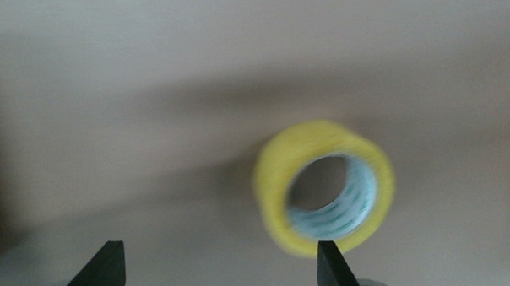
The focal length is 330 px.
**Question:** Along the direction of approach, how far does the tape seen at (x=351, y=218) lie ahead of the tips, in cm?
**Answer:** 11.7

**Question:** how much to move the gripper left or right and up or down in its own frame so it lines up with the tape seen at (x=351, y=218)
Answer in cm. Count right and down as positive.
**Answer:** 10.5, 3.0

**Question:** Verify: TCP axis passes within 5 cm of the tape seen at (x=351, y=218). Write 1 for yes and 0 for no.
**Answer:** 0

